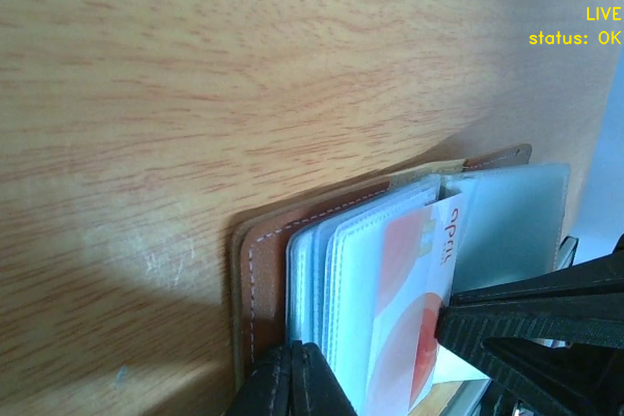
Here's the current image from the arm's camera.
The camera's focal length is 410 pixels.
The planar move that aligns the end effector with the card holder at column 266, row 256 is 5 mm left and 28 mm up.
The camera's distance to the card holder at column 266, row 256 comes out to 85 mm.
